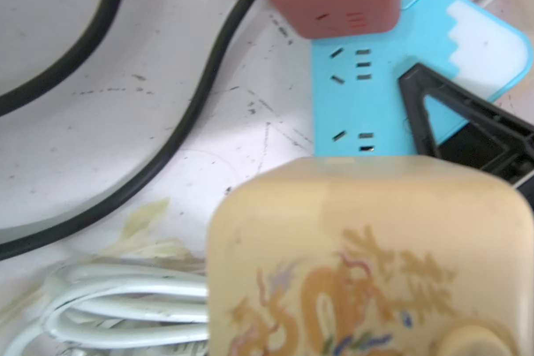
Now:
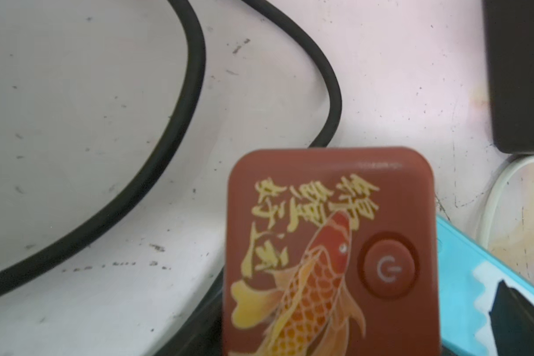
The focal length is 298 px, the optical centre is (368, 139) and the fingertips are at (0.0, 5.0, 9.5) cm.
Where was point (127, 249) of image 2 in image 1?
[115, 78]
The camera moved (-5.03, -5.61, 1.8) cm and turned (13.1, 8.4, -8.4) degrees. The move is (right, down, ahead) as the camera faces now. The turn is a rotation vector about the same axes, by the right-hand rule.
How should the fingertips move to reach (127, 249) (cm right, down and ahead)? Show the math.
Same point in image 1: (115, 78)
Lens distortion: small
Corrected for the turn = (115, 78) rotated by (-13.1, -8.4, 8.4) degrees = (49, 100)
Disparity in y = 100 - 249 = -149 px
Pixels from centre = 100 - 139 = -39 px
Depth = (focal length · move down - pixels from centre · move ahead) / disparity = (298 · (-5.61) - (-39) · 1.8) / (-149) = (-1671.78 - (-70.2)) / (-149) = -1601.58 / (-149) = 10.7 cm
Right of the camera ≈ -8.7 cm
Down from the camera ≈ 3.7 cm
From the fingertips = (right, down, depth) - fingertips = (-8.7, 3.7, 10.7) - (0.0, 5.0, 9.5) = (-8.7, -1.3, 1.2) cm
Between the fingers? no
